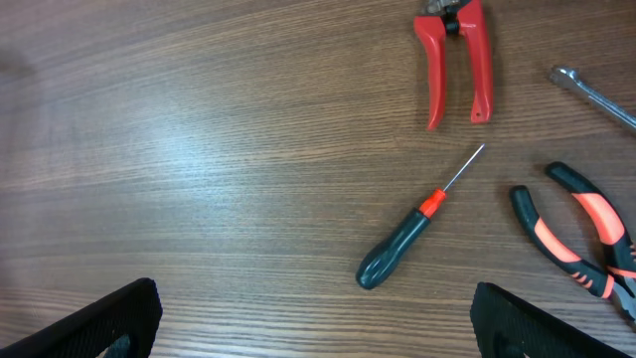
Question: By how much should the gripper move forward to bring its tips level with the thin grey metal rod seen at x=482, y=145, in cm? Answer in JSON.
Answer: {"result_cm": 16.9}

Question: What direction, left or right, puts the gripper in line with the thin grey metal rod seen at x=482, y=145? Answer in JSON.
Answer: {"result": "right"}

